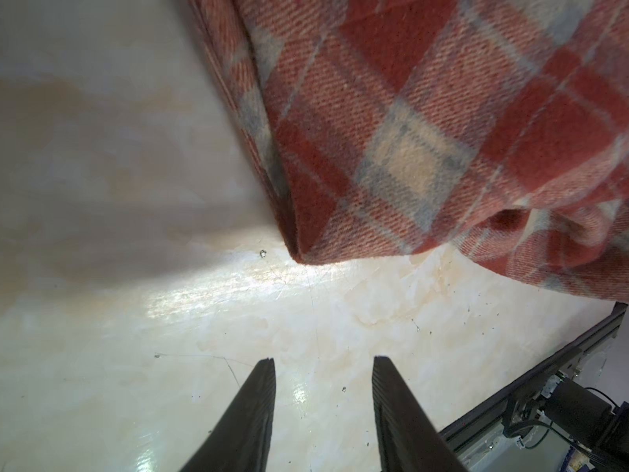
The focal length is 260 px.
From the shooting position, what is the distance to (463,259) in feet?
0.73

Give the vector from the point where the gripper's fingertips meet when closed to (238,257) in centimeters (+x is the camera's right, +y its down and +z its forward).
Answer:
(-4.0, -3.8, 3.8)

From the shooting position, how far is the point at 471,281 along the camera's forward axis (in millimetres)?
238

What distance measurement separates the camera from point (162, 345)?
13.1 centimetres

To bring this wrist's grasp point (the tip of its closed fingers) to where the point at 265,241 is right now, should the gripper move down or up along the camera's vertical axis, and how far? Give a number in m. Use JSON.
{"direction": "up", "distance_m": 0.045}

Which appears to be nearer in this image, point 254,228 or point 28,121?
point 28,121

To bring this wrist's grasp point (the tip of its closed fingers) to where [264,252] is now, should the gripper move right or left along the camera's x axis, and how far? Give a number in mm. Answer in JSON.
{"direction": "left", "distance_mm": 28}

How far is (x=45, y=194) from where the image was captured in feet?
0.32

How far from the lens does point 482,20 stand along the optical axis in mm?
100

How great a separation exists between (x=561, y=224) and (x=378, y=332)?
16.9 cm

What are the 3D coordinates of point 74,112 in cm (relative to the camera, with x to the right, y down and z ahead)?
(-8.3, -4.0, 9.2)

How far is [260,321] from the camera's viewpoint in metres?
0.15

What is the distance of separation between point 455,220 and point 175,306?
138 millimetres

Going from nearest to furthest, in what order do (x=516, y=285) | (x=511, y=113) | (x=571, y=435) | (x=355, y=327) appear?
1. (x=511, y=113)
2. (x=355, y=327)
3. (x=516, y=285)
4. (x=571, y=435)

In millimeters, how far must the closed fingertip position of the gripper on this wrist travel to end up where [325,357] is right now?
93

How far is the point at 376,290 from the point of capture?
186 mm

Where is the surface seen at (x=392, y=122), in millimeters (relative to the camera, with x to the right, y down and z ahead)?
(34, -46, 111)

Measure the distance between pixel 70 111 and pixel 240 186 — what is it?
6.2 cm

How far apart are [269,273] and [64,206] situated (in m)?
0.09

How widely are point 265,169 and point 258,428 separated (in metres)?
0.09

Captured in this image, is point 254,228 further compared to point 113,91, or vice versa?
point 254,228

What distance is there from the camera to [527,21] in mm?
100

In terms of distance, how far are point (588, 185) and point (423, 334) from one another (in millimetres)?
150

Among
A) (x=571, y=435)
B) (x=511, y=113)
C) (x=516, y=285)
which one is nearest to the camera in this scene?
(x=511, y=113)

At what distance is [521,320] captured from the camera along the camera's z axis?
313 mm

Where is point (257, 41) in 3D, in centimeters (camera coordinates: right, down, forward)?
(-2.1, -6.9, 9.7)

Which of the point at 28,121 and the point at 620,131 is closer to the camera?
the point at 28,121
